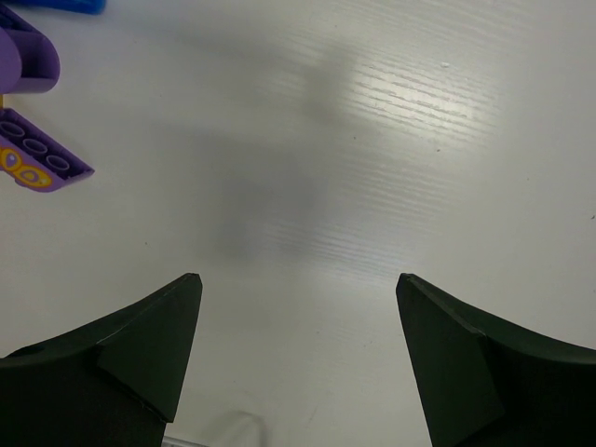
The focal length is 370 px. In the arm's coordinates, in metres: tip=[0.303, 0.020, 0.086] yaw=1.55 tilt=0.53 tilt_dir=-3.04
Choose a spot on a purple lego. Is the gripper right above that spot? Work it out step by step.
Purple lego: pixel (40, 165)
Going straight down, the gripper lands at: (310, 210)
Gap right in the image ~ -0.159 m
Gap up in the image ~ 0.036 m
Image right, in the arm's axes = (cos(yaw), sin(yaw)) = (cos(1.55), sin(1.55)) = (0.021, 1.000)
Image up, in the arm's axes = (-sin(yaw), cos(yaw)) = (-1.000, 0.021)
Move = gap right * image right + gap up * image up = -0.159 * (0.021, 1.000) + 0.036 * (-1.000, 0.021) = (-0.039, -0.158) m
Goal = tip + move = (0.303, 0.020) + (-0.039, -0.158) = (0.264, -0.138) m
Length of the move = sqrt((-0.039)**2 + (-0.158)**2) = 0.163 m
Lined up (within 0.02 m)? 0.163 >= 0.02, so no
